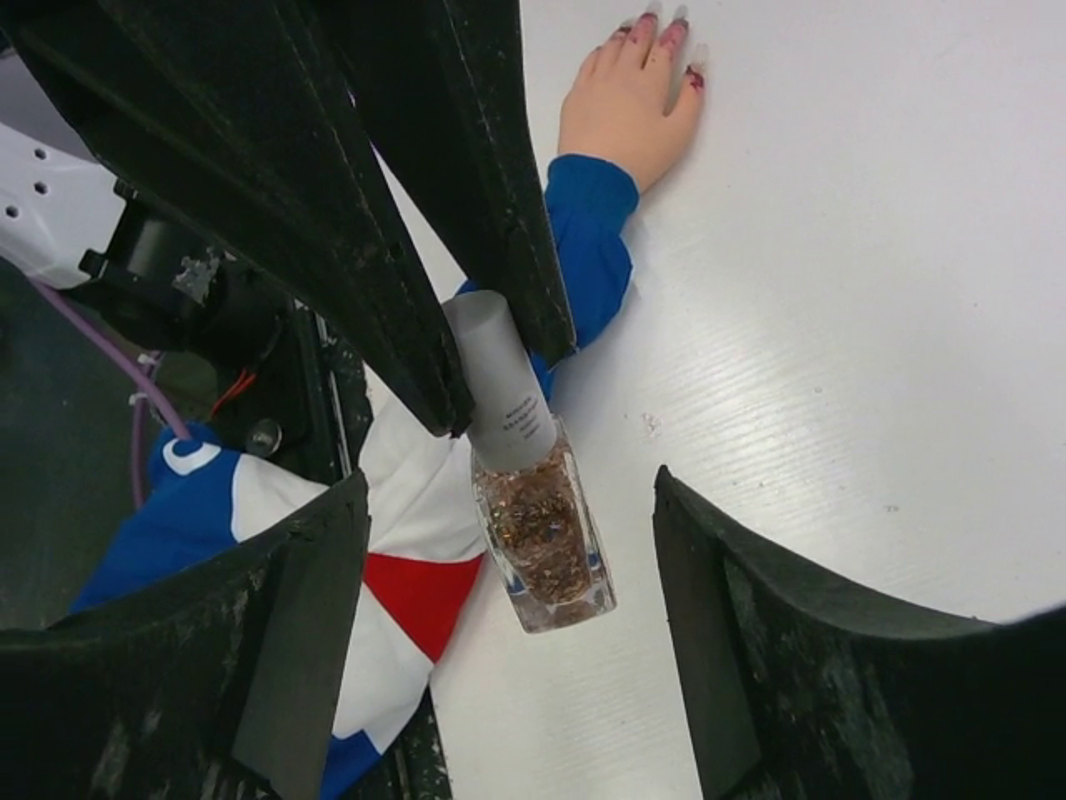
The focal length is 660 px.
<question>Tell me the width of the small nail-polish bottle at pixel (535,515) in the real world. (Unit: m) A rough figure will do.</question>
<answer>Best guess: 0.02 meters.</answer>
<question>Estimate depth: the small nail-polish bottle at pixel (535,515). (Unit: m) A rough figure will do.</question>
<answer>It's 0.12 meters away.</answer>
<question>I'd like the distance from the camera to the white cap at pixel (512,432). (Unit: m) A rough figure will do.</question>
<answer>It's about 0.11 meters away.</answer>
